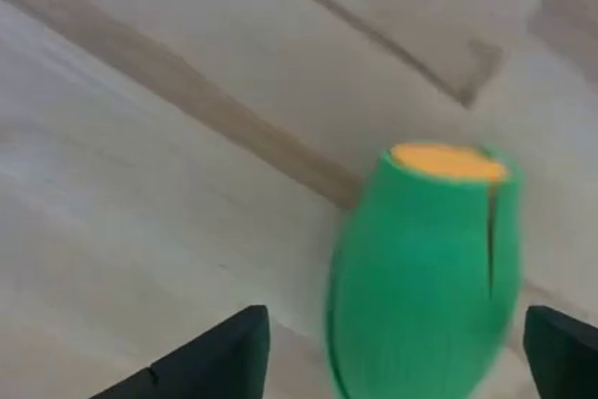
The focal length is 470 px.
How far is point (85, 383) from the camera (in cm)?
16.1
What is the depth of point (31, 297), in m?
0.15
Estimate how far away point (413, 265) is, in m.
0.11
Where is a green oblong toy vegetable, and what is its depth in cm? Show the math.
Pixel: (425, 297)
Edges: (328, 287), (514, 311)
Apparent span = √((514 − 328)² + (311 − 287)²) = 188 px
Actual span ≈ 4.8 cm
Distance from the camera = focal length × actual span ÷ apparent span = 470 × 4.8 ÷ 188 = 12.0 cm
